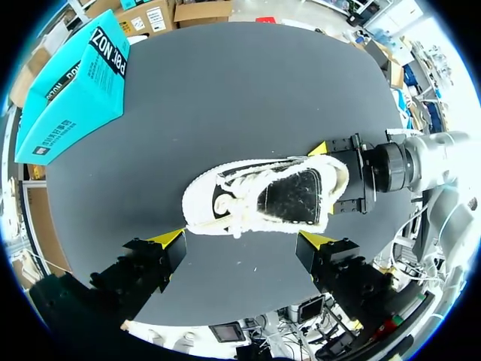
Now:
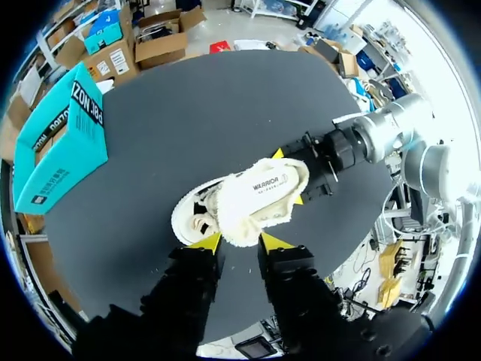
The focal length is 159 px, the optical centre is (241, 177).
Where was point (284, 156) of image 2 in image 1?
[327, 152]
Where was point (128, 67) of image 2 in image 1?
[165, 25]
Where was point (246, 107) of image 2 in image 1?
[293, 87]
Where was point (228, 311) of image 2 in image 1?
[220, 302]
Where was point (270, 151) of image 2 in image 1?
[311, 143]
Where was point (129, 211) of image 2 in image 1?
[136, 178]
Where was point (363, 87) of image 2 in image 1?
[405, 102]
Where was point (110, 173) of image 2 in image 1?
[123, 131]
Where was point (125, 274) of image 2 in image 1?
[120, 244]
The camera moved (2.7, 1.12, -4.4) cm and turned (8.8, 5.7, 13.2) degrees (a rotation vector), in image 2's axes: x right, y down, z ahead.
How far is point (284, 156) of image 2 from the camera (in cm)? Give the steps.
Match in image 1: (327, 152)
Lens distortion: too large to triangulate
Depth ≈ 30.6 cm
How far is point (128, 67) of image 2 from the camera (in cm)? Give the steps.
Match in image 1: (165, 25)
Lens distortion: too large to triangulate
Depth ≈ 79.7 cm
